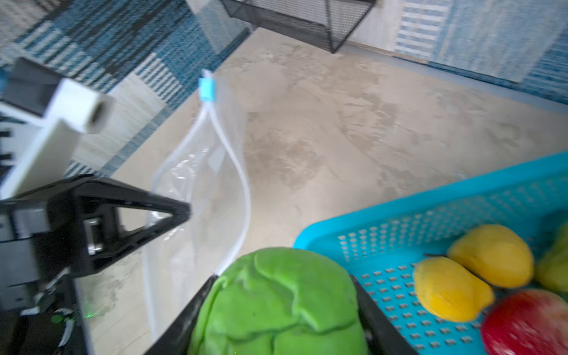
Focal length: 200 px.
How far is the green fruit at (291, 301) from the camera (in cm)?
7.1
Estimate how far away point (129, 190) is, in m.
0.167
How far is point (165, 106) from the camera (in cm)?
58.6
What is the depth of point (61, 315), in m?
0.364
